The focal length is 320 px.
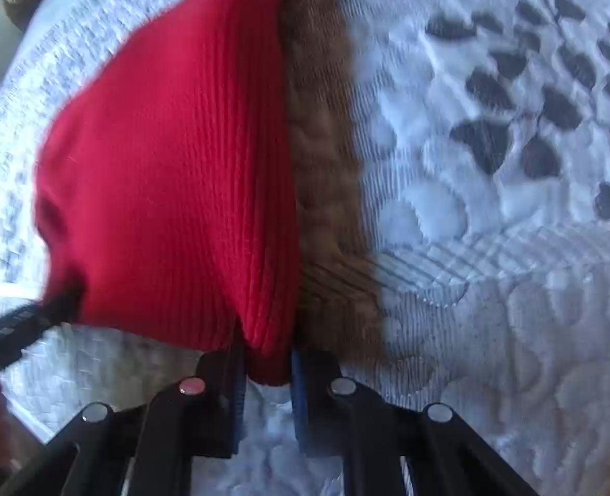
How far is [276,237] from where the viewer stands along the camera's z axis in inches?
4.39

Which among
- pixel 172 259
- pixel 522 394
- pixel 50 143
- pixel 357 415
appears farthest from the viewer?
pixel 50 143

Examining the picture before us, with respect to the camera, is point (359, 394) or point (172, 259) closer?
point (359, 394)

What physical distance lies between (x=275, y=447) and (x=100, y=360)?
0.139m

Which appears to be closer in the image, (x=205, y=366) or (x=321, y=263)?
(x=205, y=366)

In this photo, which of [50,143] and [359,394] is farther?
[50,143]

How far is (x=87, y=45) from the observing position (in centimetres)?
31.8

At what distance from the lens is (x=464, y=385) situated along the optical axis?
0.337ft

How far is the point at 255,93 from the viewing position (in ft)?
0.389

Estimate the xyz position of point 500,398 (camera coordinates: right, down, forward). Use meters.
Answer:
(0.078, 0.057, 0.096)

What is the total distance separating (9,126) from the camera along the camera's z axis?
0.391 metres

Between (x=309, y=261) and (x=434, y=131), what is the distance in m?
0.077

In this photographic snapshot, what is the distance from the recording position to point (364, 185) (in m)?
0.130

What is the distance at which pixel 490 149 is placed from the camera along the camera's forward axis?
107 mm

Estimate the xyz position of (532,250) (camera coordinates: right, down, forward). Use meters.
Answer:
(0.087, 0.001, 0.097)

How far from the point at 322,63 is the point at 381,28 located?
0.040 meters

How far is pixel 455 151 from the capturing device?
114 mm

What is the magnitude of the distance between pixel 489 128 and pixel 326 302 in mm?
101

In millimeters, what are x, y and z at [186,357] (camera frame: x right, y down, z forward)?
(-61, 58, 151)

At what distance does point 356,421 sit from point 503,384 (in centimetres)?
7.6

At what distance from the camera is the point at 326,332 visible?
0.417 ft

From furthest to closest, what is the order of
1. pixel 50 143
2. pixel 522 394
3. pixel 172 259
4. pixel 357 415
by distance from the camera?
pixel 50 143 → pixel 172 259 → pixel 522 394 → pixel 357 415

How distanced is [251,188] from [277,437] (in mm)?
111
